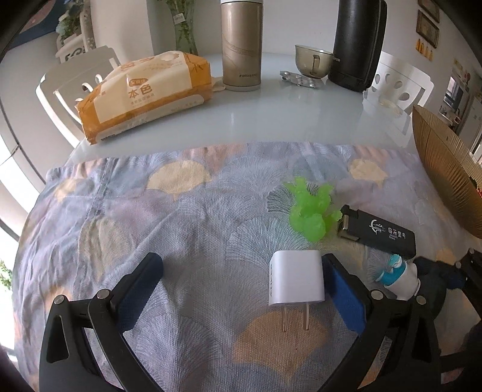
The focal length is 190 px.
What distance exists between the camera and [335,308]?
9.2cm

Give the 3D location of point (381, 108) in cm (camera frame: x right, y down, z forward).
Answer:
(34.7, -22.8, 30.9)

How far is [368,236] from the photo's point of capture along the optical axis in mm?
109

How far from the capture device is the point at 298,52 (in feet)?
1.088

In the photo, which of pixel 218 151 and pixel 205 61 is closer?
pixel 218 151

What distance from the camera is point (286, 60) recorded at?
0.507m

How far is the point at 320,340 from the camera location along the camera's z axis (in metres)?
0.080

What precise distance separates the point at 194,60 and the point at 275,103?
13.7 cm

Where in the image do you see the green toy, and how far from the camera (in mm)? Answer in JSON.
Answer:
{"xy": [310, 208], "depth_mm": 119}

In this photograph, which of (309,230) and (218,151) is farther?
(218,151)

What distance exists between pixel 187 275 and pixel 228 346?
51mm

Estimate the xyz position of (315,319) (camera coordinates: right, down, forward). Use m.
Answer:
(0.046, 0.072, 0.089)

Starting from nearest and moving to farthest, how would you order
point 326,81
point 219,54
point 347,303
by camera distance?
point 347,303
point 326,81
point 219,54

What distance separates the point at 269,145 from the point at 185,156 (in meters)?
0.084

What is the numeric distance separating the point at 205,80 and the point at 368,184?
23.5cm

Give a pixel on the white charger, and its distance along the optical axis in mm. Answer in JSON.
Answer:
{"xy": [297, 279], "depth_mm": 85}

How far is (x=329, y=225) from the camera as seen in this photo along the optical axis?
0.117 metres

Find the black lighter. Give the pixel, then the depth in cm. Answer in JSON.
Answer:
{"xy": [378, 230], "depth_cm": 11.0}

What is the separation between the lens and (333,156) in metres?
0.172

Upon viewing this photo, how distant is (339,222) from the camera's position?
123mm
